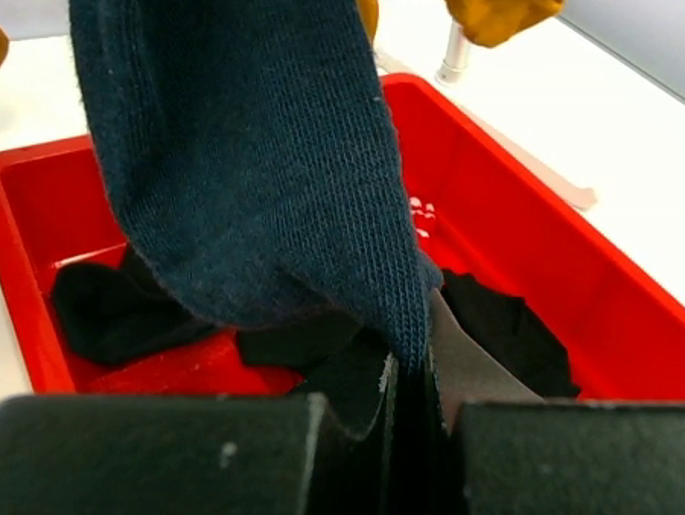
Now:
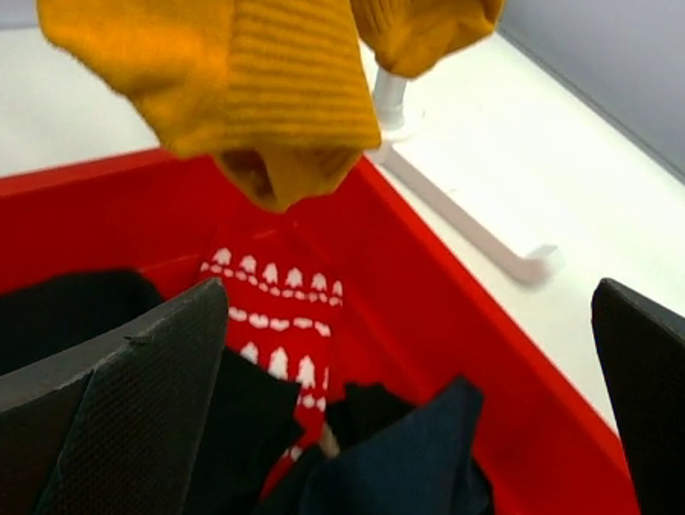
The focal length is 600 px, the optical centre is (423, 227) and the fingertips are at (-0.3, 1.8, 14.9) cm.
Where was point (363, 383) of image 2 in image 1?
[457, 271]
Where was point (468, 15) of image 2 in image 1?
out of view
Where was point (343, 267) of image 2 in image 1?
[432, 192]
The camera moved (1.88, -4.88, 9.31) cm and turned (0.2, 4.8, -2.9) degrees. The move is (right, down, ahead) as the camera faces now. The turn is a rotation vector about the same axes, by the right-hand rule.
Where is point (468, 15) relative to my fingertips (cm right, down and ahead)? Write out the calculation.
Match in image 1: out of view, so can't triangulate
Depth by eye ≈ 23.3 cm
Right of the camera = (x − centre x) × depth / focal length = (468 − 423) × 23.3 / 600 = 1.7 cm
Down from the camera = (y − centre y) × depth / focal length = (15 − 227) × 23.3 / 600 = -8.2 cm
Offset = (right, down, depth) − fingertips = (1.7, -8.2, 23.3) − (-0.3, 1.8, 14.9) = (2.0, -10.0, 8.4) cm
Between the fingers? no
